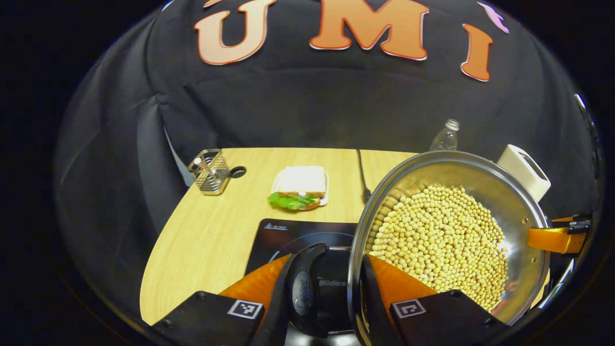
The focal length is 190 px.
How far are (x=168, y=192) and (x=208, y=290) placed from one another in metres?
0.587

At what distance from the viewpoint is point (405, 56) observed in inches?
13.81

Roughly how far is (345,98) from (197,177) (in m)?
0.488

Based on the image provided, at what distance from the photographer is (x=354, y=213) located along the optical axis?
1.288 feet

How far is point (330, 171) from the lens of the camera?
525 mm

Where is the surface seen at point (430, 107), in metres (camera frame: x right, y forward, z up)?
(0.385, 0.455, 0.247)

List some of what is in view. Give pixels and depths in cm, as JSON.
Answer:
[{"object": "tabletop", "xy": [211, 228], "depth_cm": 35.9}, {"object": "induction cooktop", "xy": [298, 235], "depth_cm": 31.2}, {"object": "pot", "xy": [446, 239], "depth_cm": 15.0}]

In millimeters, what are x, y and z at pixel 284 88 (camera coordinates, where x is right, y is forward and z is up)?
(-73, 496, 288)

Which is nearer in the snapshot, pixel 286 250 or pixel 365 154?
pixel 286 250

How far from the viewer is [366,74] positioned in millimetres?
425

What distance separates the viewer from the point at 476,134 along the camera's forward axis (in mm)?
471

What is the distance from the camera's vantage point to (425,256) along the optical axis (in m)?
0.143

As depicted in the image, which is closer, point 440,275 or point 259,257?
point 440,275

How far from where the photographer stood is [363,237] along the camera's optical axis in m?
0.123

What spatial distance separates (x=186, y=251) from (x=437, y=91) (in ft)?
2.702

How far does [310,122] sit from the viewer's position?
22.98 inches

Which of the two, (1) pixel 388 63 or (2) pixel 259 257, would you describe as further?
(1) pixel 388 63

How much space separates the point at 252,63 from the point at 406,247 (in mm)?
592
